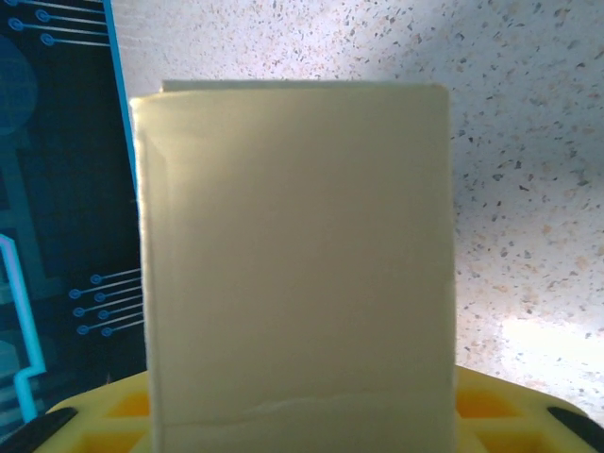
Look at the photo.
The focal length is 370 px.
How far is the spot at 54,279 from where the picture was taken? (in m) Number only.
0.663
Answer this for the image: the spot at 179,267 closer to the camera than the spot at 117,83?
yep
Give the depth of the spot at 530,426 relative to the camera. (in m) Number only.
0.057
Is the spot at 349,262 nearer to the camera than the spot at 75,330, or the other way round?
spot at 349,262
